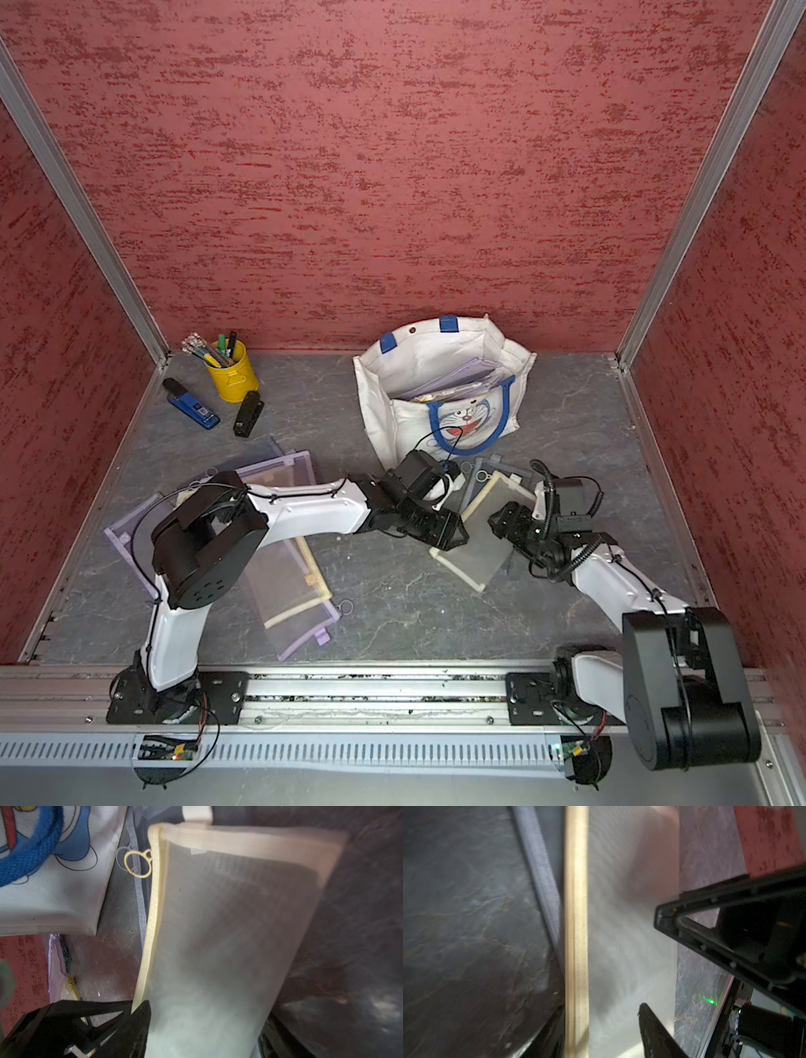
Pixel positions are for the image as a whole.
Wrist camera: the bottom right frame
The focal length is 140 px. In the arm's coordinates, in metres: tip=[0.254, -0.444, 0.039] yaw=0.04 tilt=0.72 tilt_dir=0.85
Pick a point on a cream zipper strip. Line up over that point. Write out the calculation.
Cream zipper strip: at (577, 937)
Spot straight below the gripper: (587, 997)
Error right in the image ≈ -0.015 m
Error up in the image ≈ 0.047 m
Image right, in the arm's axes = (cos(yaw), sin(yaw)) = (cos(0.04), sin(0.04)) = (0.999, 0.040)
Image up, in the arm's axes = (-sin(yaw), cos(yaw)) = (-0.040, 0.999)
Move = error right × image right + error up × image up = -0.015 × (0.999, 0.040) + 0.047 × (-0.040, 0.999) = (-0.017, 0.046) m
New position = tip + move = (0.254, -0.444) + (-0.017, 0.046) = (0.237, -0.398) m
Length of the move = √((-0.017)² + 0.046²) = 0.049 m
Lined up to begin with (within 0.02 m)? 0.049 ≥ 0.02, so no
